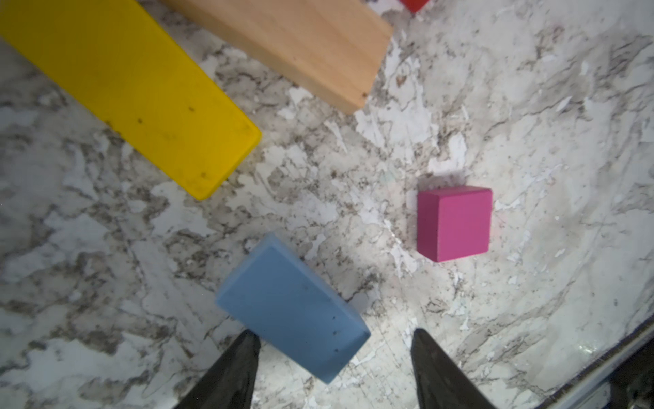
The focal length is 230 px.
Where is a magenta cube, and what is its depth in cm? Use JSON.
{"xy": [455, 223], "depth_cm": 10.3}
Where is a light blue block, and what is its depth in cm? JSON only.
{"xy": [290, 304], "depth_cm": 8.6}
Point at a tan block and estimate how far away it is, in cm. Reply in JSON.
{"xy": [294, 46], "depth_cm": 7.5}
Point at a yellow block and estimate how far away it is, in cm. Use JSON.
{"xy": [135, 89], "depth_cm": 6.6}
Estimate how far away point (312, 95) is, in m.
0.093
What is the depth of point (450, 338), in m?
0.139
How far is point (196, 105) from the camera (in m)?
0.070
